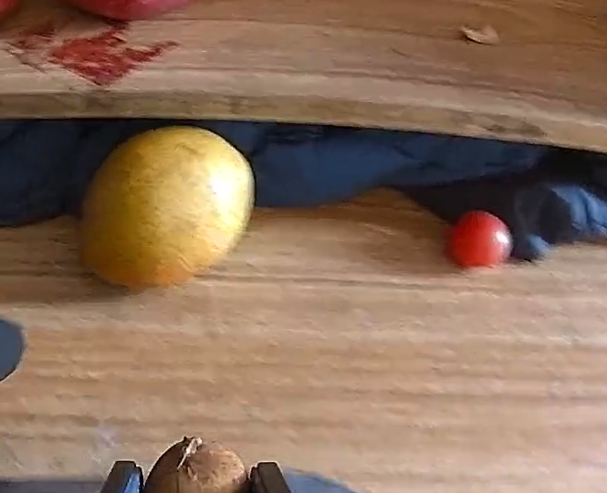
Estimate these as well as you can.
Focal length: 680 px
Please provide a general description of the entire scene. A yellow, rounded fruit and a small, shiny red item lie on a wooden surface, with dark blue fabric behind them. A second wooden board crosses the top of the view, bearing a red smear and parts of red objects at its upper left. At the bottom edge, a round brown item that resembles an onion sits between the gripper's jaws.
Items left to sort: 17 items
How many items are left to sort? There are 17 items left to sort.
Is the camera more than 0.28 meters away from the small brown fruit @ [193, 491]? nope
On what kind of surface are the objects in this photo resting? The objects are resting on a light brown wooden surface with visible grain.
depth of the spot at [273, 283]
A rough figure will do. 0.26 meters
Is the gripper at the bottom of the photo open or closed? Closed around a round brown item.
